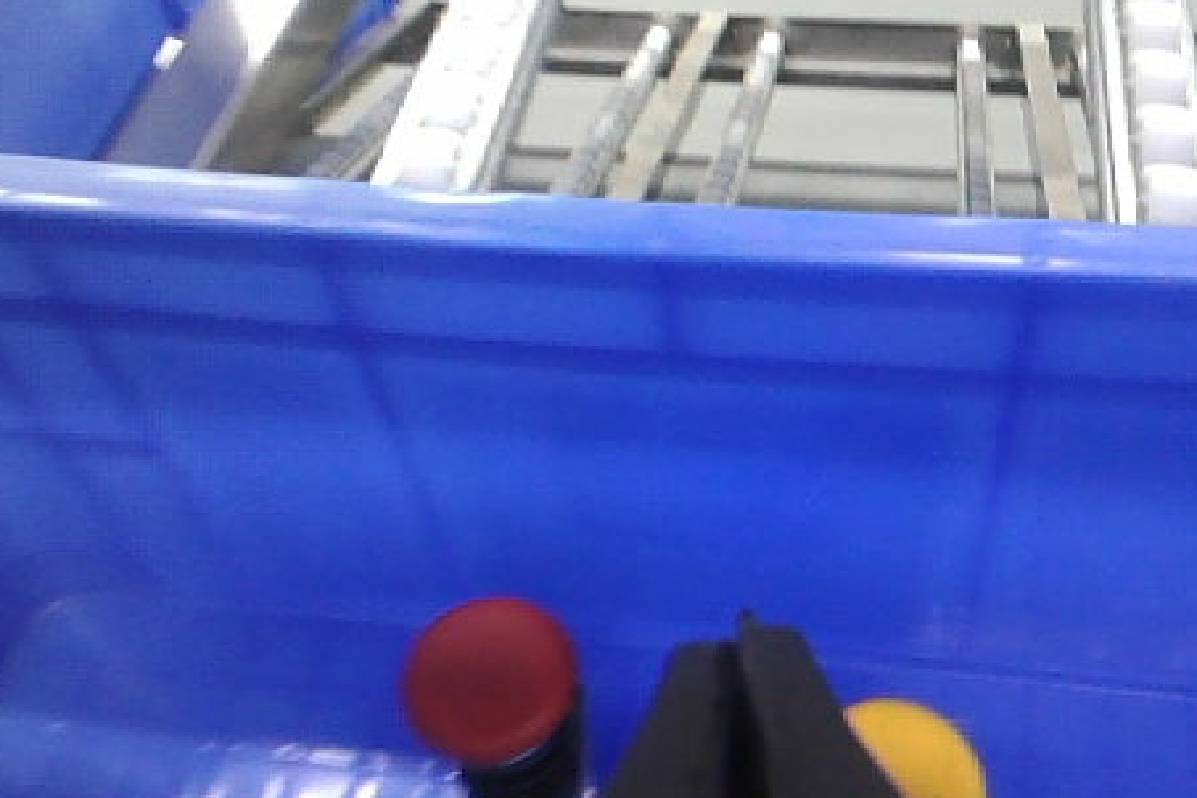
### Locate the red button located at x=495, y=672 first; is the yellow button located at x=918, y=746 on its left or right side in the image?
right

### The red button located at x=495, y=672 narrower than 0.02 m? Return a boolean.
False

